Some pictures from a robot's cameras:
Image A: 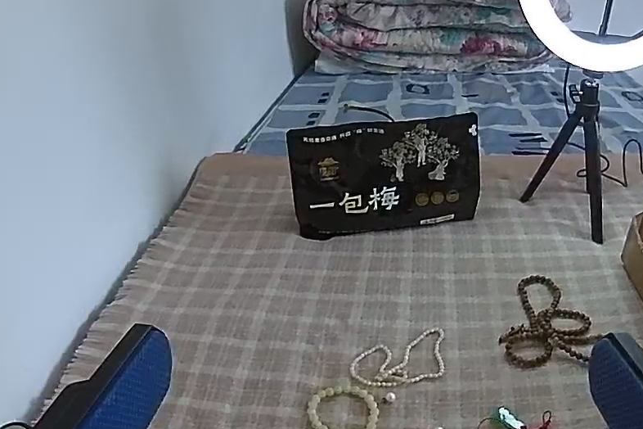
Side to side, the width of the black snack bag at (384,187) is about fourteen centimetres.
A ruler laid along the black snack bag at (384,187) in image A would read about twenty-four centimetres.
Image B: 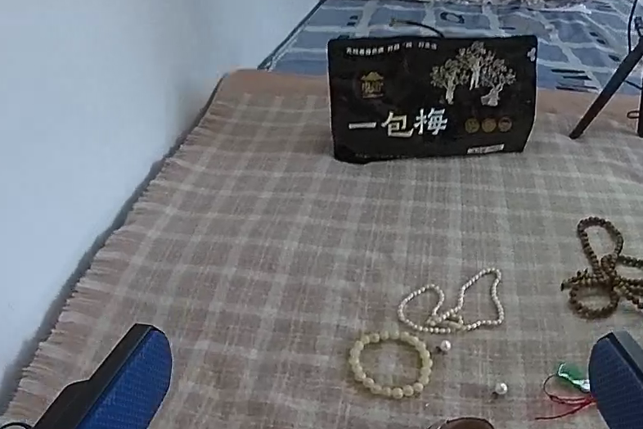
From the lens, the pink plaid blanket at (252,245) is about forty-five centimetres away.
